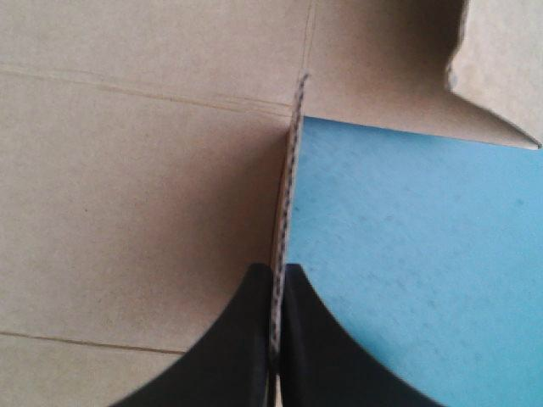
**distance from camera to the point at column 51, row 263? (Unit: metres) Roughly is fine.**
0.20 m

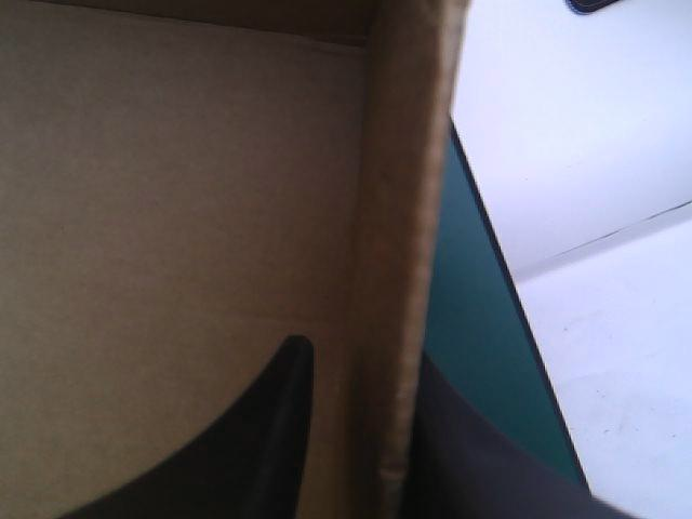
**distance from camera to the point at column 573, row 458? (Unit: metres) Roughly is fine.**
0.19 m

